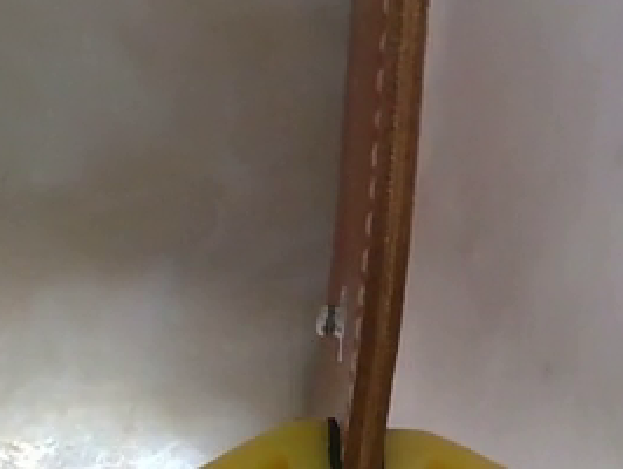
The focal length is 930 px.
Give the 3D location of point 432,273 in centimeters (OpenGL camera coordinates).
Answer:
(1.6, -0.5, -11.9)

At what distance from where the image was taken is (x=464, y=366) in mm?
118

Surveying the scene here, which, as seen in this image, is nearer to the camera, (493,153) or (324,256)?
(493,153)

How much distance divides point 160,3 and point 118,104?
0.02 meters

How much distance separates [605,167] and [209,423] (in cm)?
7.5

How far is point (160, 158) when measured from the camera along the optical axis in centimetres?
13.7

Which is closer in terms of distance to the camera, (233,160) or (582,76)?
(582,76)

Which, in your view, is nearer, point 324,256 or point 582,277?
point 582,277

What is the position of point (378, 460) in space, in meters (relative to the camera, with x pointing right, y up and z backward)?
(0.006, -0.020, -0.083)

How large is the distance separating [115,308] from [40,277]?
0.01 metres

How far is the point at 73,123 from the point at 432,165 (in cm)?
5.2

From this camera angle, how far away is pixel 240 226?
14.4cm

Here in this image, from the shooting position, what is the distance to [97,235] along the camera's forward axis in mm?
137

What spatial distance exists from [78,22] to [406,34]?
0.07 meters

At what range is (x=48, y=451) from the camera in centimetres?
14.1

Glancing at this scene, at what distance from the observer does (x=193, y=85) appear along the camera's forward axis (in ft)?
0.45

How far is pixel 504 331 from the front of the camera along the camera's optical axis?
11.5 centimetres

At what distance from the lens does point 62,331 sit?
138 mm

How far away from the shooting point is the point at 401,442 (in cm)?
8.9

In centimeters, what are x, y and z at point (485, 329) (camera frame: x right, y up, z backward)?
(2.2, -1.2, -11.6)
